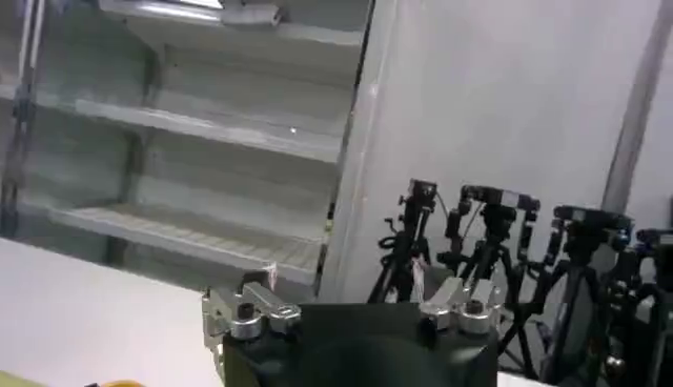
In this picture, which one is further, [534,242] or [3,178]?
[534,242]

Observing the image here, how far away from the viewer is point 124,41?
50.88 inches

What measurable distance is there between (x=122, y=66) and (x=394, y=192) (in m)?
1.189

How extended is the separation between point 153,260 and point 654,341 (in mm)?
1752

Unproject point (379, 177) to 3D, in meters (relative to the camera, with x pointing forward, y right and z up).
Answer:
(1.522, 0.167, 0.100)

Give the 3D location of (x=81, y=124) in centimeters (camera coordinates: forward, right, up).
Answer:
(119.5, -90.0, 26.2)

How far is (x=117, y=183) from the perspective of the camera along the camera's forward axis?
1410 millimetres

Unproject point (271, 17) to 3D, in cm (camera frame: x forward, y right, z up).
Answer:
(100.0, -19.9, 52.7)

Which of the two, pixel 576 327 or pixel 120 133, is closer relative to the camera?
pixel 576 327

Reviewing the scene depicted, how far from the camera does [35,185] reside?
1.079m

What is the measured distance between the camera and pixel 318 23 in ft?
4.727

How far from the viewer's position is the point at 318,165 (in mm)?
1379

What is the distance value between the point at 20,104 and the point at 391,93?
1276mm

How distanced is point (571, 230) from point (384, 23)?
1.049 m

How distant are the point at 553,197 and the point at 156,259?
5.581 ft

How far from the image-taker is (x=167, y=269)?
143.7 centimetres

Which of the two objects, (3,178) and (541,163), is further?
(541,163)

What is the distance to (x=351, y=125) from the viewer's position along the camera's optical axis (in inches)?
34.85

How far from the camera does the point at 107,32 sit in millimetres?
1213

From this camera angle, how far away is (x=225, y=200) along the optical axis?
1.434 meters

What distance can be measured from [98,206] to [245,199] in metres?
0.538
